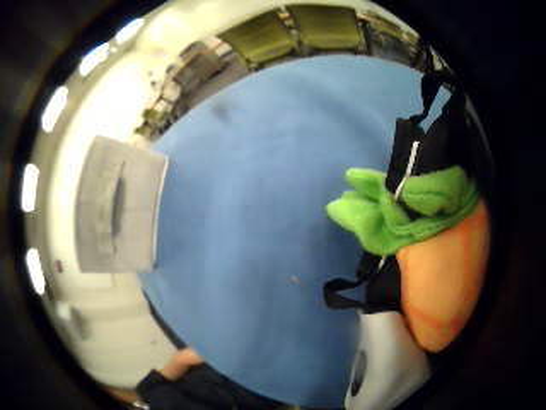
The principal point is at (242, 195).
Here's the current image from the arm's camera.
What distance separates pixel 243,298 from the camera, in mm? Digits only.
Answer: 120
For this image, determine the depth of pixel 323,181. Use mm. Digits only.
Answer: 98
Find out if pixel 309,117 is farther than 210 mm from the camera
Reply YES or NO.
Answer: NO
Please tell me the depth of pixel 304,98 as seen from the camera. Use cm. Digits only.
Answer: 11.2
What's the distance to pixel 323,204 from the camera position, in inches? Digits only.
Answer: 3.7
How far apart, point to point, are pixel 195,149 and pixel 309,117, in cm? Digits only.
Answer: 16.4
